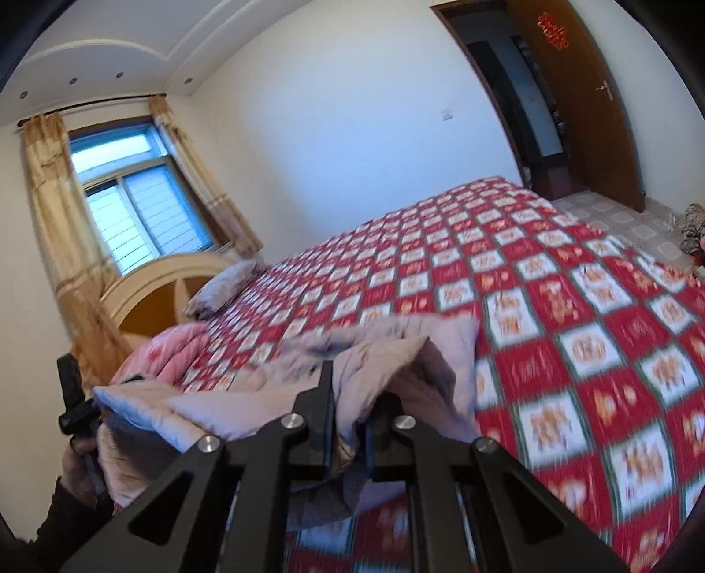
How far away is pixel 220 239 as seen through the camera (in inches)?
84.75

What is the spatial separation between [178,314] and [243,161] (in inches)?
63.93

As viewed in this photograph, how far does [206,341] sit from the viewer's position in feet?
3.64

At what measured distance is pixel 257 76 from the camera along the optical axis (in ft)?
5.88

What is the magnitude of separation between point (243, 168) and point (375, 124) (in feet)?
4.32

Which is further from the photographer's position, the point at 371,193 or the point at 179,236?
the point at 371,193

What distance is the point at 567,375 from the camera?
243 millimetres

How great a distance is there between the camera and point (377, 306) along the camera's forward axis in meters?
0.65

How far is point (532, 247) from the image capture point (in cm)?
49.9

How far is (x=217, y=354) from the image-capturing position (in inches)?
37.22

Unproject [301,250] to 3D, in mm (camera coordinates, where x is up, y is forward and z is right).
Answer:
(506, 2648, -431)

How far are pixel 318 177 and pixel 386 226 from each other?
51.04 inches

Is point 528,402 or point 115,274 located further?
point 115,274

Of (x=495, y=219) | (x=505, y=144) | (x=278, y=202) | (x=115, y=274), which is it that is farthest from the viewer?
(x=278, y=202)

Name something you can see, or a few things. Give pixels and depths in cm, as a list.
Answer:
- red checked bedspread (573,353): 25.9 cm

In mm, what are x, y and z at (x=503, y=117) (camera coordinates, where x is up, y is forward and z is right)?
(1570, 1620, 1367)

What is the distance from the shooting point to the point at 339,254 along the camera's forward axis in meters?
1.25

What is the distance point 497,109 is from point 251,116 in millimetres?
2228
